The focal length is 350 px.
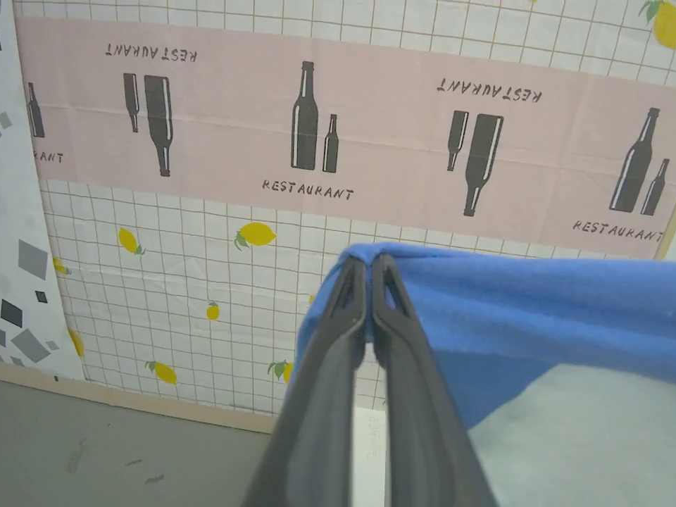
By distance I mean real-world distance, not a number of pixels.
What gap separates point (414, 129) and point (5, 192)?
0.87m

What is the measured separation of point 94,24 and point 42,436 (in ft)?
3.16

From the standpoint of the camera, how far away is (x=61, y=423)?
921 millimetres

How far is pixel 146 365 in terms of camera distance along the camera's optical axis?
2.928 ft

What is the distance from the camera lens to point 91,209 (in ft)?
2.44

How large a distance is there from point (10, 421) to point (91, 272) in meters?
0.51

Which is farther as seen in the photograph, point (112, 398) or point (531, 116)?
point (112, 398)

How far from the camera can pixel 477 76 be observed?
561mm

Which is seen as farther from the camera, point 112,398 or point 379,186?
point 112,398

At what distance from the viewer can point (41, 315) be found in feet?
2.86

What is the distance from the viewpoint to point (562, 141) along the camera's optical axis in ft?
1.90

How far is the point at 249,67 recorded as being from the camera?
59.9 centimetres

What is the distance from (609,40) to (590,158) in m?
0.19

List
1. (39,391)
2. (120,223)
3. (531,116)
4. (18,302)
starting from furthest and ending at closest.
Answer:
1. (39,391)
2. (18,302)
3. (120,223)
4. (531,116)

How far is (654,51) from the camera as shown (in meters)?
0.52

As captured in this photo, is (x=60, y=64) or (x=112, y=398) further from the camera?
(x=112, y=398)

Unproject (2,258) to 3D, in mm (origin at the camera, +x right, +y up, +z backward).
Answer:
(-784, -11, -816)

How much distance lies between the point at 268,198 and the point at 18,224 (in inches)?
22.89

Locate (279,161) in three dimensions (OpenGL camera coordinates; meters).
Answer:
(-0.110, 0.175, -0.655)

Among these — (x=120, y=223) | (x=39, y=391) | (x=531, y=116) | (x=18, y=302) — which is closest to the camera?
(x=531, y=116)

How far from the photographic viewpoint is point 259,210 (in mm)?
697

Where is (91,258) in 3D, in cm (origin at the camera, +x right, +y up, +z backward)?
(-55.0, -1.1, -79.0)

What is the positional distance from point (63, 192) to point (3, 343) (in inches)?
20.60
